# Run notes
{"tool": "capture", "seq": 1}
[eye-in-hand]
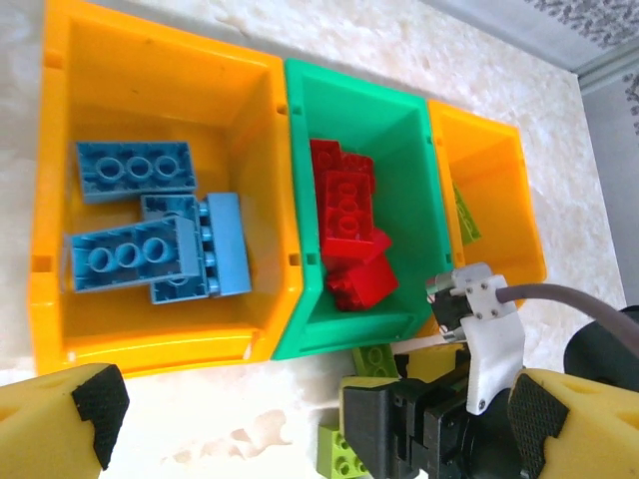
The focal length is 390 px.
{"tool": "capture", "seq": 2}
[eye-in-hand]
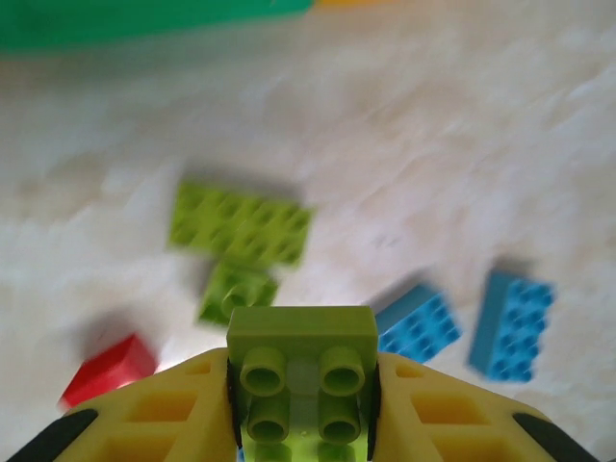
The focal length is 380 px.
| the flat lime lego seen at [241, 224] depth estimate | 17.4 centimetres |
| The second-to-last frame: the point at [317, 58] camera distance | 35.4 centimetres |
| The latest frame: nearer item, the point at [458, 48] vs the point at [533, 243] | the point at [458, 48] |
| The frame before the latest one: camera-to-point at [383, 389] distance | 22.8 centimetres |
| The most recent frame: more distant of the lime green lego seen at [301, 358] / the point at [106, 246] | the point at [106, 246] |
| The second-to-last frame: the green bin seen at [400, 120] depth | 30.3 centimetres |
